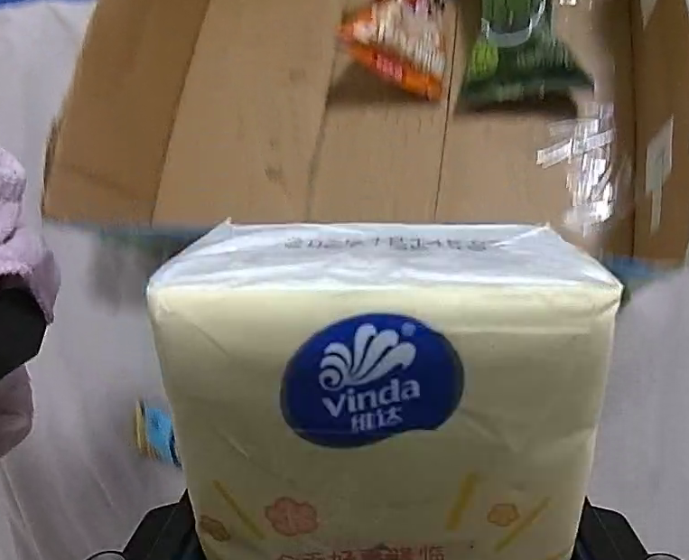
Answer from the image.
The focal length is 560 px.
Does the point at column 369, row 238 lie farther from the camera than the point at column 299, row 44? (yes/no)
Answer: no
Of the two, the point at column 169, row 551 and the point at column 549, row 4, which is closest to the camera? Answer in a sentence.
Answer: The point at column 169, row 551 is the nearer one.
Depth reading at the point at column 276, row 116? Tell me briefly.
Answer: Estimated at 37 cm.
